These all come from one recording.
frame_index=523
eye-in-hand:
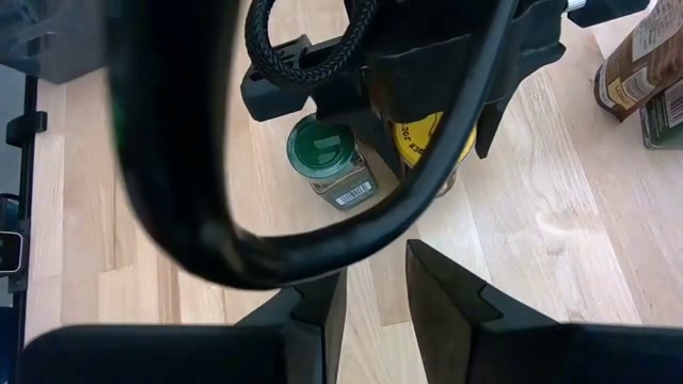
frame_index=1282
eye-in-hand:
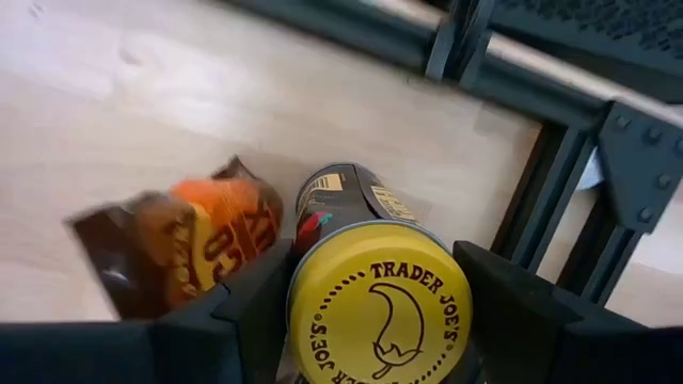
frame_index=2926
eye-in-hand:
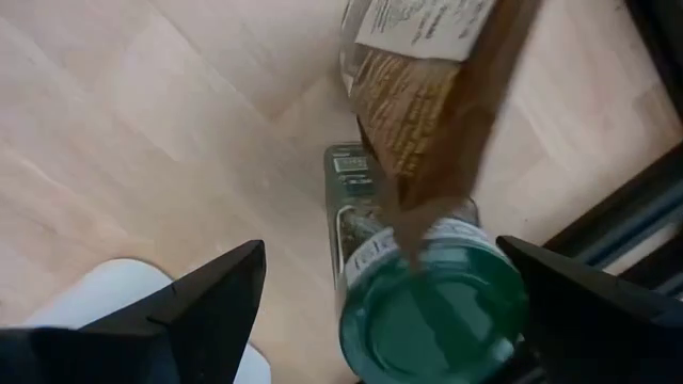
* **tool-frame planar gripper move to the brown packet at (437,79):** 0.007 m right, 0.053 m up
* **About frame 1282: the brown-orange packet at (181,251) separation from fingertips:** 0.056 m
